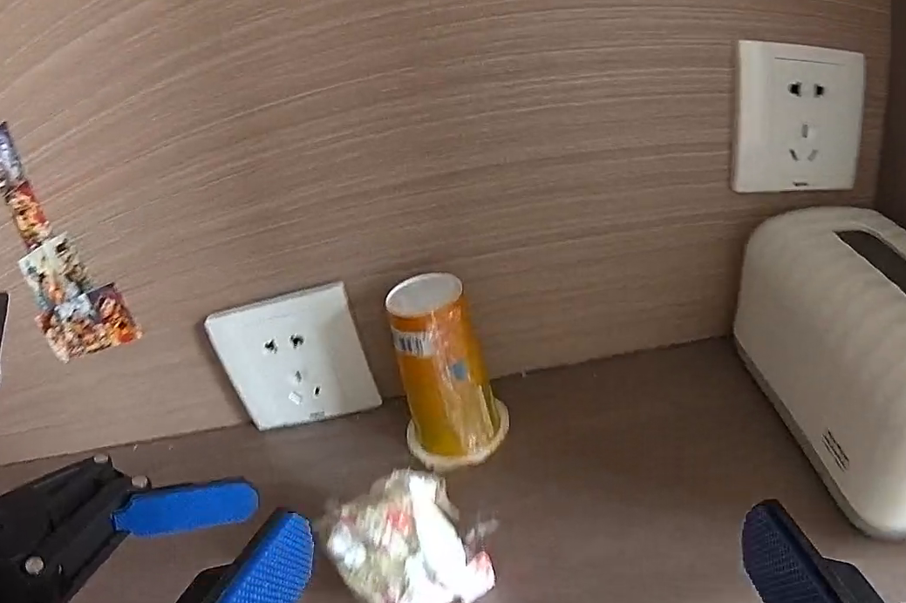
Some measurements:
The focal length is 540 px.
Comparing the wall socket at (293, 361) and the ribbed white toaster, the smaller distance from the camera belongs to the ribbed white toaster.
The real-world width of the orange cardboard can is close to 0.040 m.
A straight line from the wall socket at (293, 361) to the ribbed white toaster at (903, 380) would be 0.302 m long.
